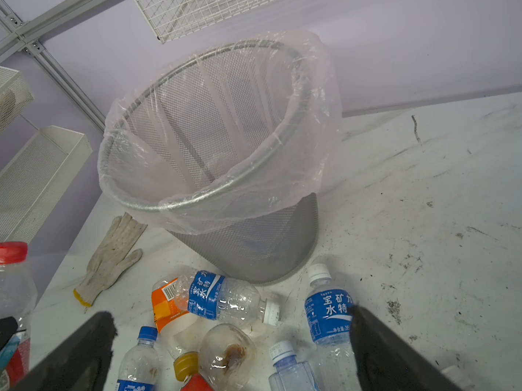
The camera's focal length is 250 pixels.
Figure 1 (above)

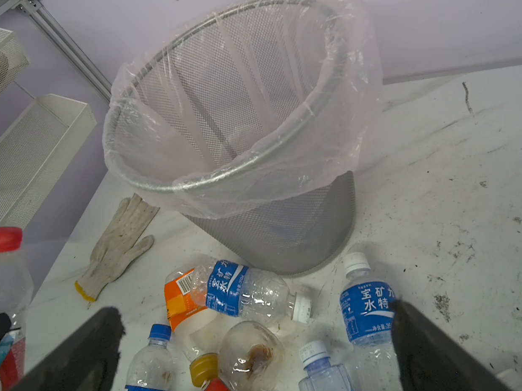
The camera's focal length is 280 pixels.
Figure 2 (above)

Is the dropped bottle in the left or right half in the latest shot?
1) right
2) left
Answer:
2) left
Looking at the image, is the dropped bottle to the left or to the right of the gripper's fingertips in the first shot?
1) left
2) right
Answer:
1) left
